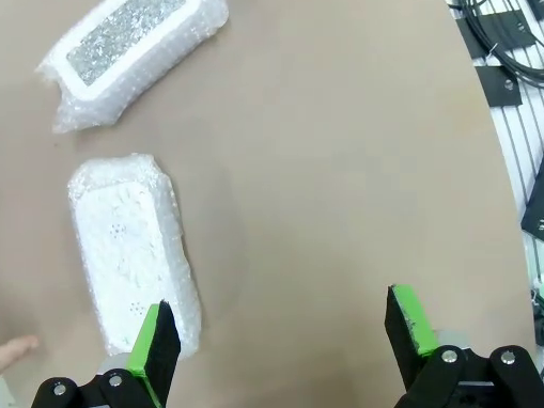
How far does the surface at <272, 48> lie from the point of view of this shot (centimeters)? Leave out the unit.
33.5

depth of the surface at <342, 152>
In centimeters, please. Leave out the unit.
33.9

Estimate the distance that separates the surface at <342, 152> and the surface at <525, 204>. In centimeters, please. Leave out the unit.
35.4

